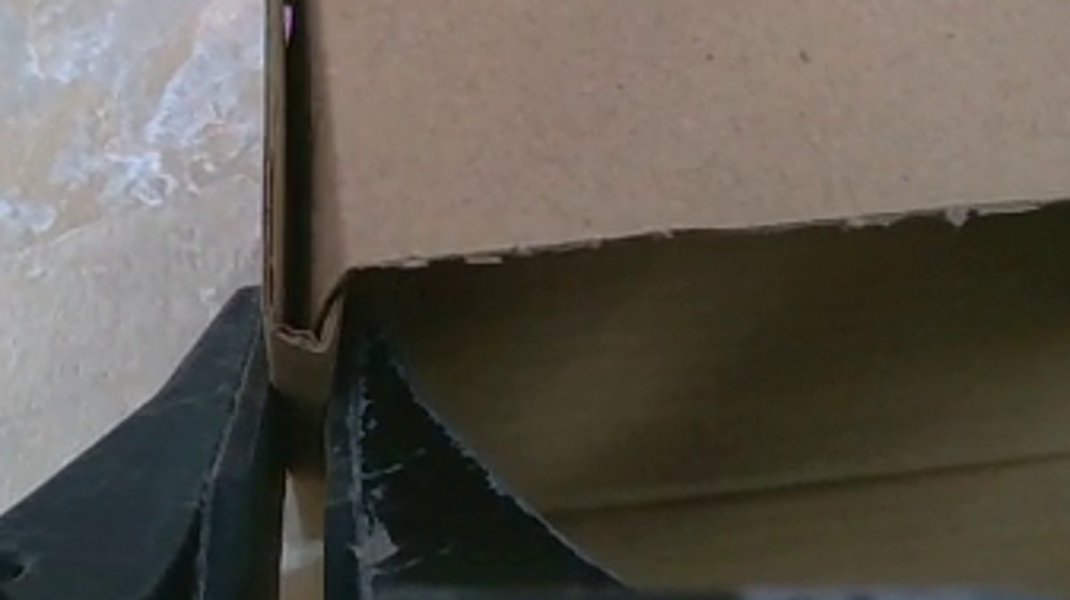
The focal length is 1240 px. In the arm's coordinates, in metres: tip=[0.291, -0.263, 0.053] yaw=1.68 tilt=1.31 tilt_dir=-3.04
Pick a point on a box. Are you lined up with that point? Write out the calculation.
Box: pixel (852, 192)
Spot straight below the gripper: (314, 325)
Gap right in the picture ≈ 0.045 m
Gap up in the picture ≈ -0.005 m, ignoring height (the point only appears above the landing spot because of the viewpoint)
Picture right, in the arm's axes = (cos(yaw), sin(yaw)) = (cos(1.68), sin(1.68)) = (-0.109, 0.994)
Picture up, in the arm's axes = (-sin(yaw), cos(yaw)) = (-0.994, -0.109)
Move = gap right × picture right + gap up × picture up = 0.045 × (-0.109, 0.994) + (-0.005) × (-0.994, -0.109) = (0.000, 0.045) m
New position = tip + move = (0.291, -0.263) + (0.000, 0.045) = (0.291, -0.218) m
Distance to move = √(0.000² + 0.045²) = 0.045 m
Lined up (within 0.02 m)? 0.045 ≥ 0.02, so no
